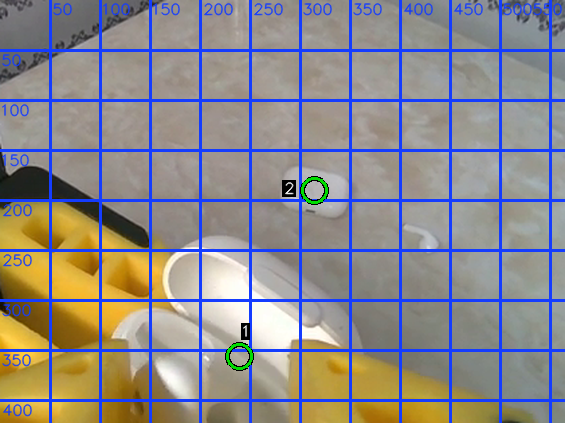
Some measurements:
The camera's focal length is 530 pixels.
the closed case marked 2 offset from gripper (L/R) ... right: 0.10 meters
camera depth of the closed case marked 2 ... 0.46 meters
